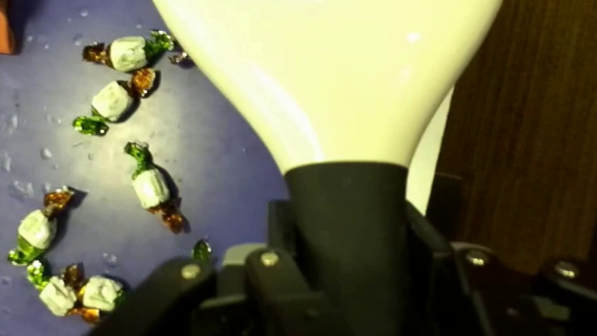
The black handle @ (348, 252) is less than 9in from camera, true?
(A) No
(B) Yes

B

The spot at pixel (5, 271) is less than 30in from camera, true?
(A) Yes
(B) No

A

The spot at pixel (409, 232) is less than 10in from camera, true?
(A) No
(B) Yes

B

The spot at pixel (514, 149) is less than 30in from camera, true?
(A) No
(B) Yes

A

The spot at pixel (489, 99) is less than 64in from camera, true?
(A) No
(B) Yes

B

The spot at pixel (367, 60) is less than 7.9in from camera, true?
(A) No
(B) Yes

B

